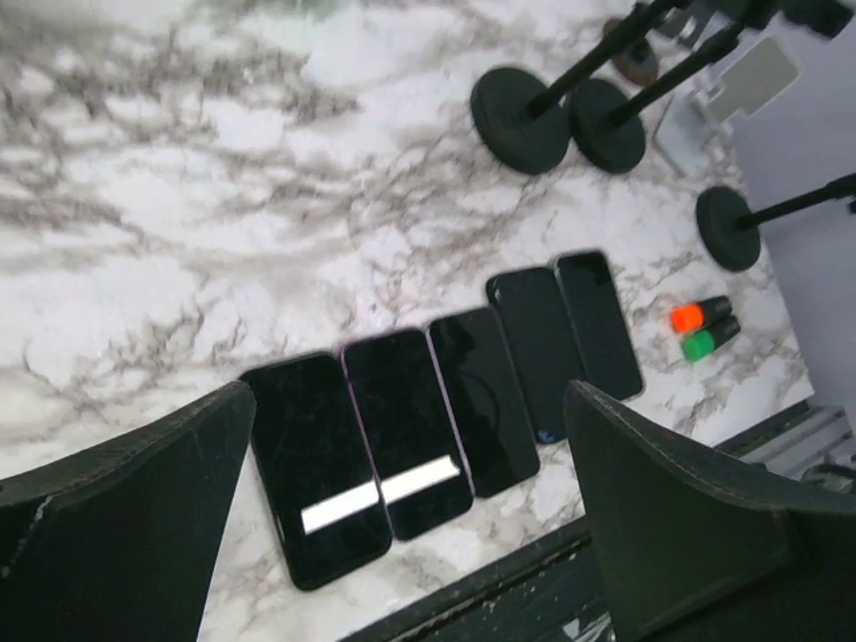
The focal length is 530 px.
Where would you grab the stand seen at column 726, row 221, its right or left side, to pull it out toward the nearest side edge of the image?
Right.
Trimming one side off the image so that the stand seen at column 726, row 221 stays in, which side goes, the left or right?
Left.
